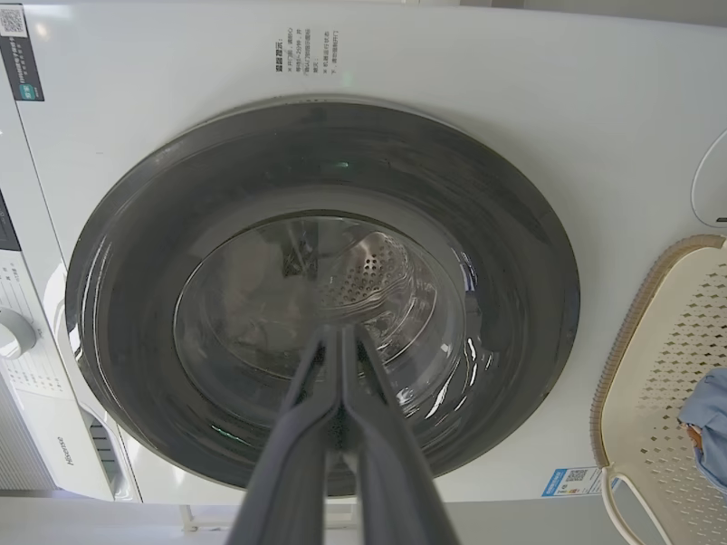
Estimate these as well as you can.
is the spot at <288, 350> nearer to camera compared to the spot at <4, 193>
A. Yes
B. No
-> B
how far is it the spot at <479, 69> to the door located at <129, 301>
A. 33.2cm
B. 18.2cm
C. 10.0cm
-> A
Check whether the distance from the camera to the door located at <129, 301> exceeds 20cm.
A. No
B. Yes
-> B
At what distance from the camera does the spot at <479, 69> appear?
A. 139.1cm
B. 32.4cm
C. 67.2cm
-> B
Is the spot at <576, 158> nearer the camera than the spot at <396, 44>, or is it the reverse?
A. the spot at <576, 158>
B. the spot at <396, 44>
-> B
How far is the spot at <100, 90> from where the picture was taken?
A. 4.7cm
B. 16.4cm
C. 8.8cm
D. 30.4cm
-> D
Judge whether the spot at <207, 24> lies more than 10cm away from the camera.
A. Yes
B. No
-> A
